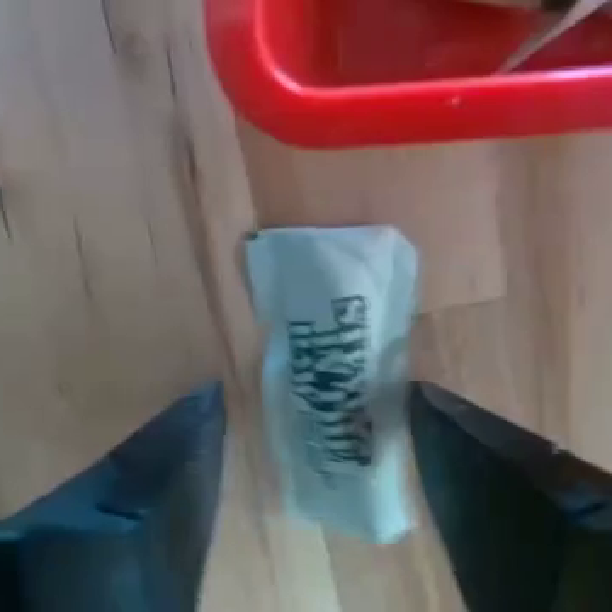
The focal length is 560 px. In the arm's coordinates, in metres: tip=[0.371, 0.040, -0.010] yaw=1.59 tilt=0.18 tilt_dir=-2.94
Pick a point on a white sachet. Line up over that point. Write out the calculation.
White sachet: pixel (334, 378)
Spot straight below the gripper: (323, 402)
Offset right in the picture ≈ 0.002 m
Offset up in the picture ≈ 0.007 m
Picture right, in the arm's axes = (cos(yaw), sin(yaw)) = (cos(1.59), sin(1.59)) = (-0.019, 1.000)
Picture up, in the arm's axes = (-sin(yaw), cos(yaw)) = (-1.000, -0.019)
Move = offset right × picture right + offset up × picture up = 0.002 × (-0.019, 1.000) + 0.007 × (-1.000, -0.019) = (-0.007, 0.002) m
Target = tip + move = (0.371, 0.040) + (-0.007, 0.002) = (0.364, 0.042) m
Distance to move = √((-0.007)² + 0.002²) = 0.007 m
Lined up already (within 0.02 m)? 0.007 < 0.02, so yes
